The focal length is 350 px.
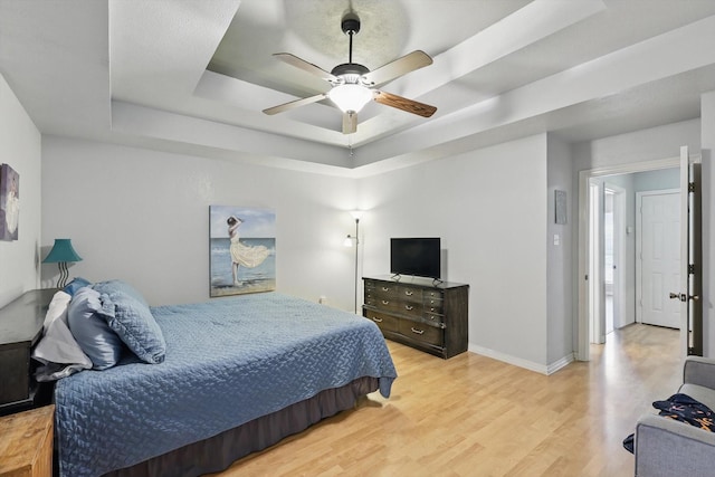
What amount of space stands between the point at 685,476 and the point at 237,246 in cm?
424

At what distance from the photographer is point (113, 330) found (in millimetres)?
1882

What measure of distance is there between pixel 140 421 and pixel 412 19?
297cm

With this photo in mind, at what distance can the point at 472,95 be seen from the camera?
316 centimetres

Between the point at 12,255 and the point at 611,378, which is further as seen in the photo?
the point at 611,378

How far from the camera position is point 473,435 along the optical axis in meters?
2.41

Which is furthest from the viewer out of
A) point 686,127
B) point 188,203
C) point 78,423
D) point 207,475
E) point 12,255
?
point 188,203

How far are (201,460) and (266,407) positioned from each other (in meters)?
0.43

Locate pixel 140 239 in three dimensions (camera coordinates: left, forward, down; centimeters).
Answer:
(238, 379, 1)

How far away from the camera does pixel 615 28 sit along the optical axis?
2.20 m

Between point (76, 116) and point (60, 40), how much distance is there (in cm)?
137

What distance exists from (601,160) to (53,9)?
4.45m

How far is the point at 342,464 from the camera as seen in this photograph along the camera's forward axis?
2.09 meters

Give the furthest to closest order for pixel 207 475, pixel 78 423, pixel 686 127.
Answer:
pixel 686 127, pixel 207 475, pixel 78 423

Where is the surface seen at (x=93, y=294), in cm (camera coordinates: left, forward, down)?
(151, 198, 32)

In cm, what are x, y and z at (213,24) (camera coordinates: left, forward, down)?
(87, 210, -130)

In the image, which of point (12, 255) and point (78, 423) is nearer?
point (78, 423)

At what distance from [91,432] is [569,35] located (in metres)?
3.51

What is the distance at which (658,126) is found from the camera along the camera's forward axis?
3227 millimetres

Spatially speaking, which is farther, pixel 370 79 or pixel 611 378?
pixel 611 378

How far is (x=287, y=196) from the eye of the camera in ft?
16.1

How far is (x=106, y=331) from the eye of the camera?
188 cm

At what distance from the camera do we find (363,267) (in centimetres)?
564
